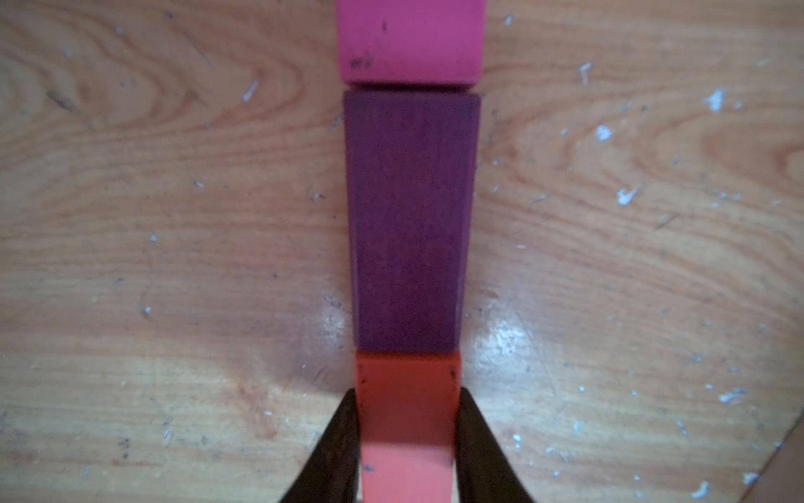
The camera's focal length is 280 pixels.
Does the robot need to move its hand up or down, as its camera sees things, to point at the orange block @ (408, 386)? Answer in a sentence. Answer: In the wrist camera image, pointing straight at the orange block @ (408, 386) requires the gripper to move up.
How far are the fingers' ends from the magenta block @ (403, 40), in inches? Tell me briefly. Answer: Distance from the fingertips to the magenta block @ (403, 40): 3.8 in.
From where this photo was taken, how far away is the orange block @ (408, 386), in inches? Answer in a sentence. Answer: The orange block @ (408, 386) lies at roughly 3.0 in from the camera.
